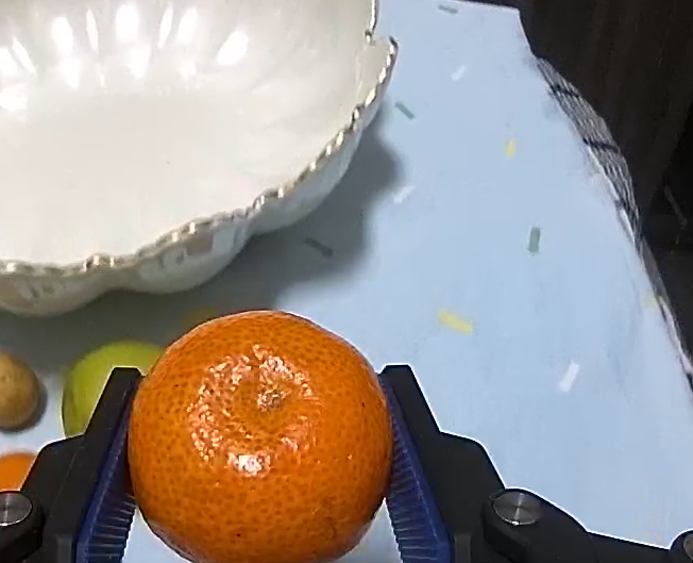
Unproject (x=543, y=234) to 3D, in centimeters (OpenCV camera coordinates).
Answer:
(8.7, -1.9, 28.0)

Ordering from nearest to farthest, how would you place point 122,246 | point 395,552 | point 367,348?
point 395,552 → point 367,348 → point 122,246

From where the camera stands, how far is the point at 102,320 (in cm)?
24.4

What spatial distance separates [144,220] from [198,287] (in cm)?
4.5

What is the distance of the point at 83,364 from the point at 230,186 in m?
0.129

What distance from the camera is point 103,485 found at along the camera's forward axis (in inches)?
3.20

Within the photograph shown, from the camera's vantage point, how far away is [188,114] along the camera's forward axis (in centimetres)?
32.8

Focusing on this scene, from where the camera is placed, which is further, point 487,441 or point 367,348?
point 367,348

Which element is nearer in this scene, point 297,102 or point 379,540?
point 379,540

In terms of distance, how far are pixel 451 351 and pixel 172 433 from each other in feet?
0.542

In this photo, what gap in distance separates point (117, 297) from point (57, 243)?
41 millimetres

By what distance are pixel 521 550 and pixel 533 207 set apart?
23.8cm

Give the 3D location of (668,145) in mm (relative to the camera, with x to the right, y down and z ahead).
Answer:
(414, -160, 753)

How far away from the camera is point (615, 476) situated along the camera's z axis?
0.207 m

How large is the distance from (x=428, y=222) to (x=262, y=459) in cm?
21.1

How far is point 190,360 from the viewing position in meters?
0.098

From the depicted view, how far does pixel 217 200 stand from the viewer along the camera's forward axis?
11.27 inches

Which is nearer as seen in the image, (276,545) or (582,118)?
(276,545)

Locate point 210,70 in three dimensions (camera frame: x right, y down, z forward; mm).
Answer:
(-75, -118, 351)

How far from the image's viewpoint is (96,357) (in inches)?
7.37

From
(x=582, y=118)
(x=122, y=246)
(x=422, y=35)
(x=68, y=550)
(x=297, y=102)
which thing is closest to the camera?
(x=68, y=550)

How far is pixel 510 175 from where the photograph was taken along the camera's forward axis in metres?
0.307

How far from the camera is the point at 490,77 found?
1.181ft
